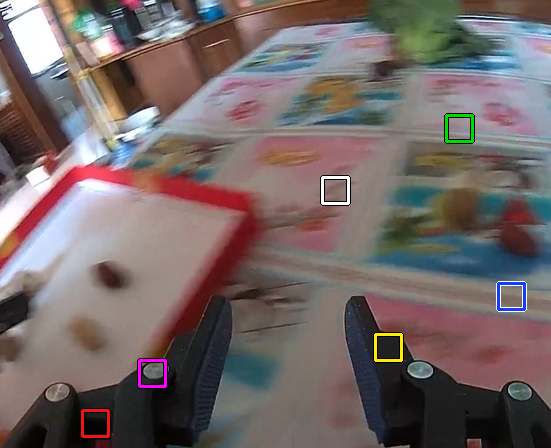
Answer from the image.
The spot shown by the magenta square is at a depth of 0.074 metres.
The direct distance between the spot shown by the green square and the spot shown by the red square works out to 0.299 metres.
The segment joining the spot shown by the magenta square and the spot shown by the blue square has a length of 0.166 metres.
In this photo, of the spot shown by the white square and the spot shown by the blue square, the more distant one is the spot shown by the white square.
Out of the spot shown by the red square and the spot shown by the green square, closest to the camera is the spot shown by the red square.
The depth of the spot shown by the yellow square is 0.086 metres.
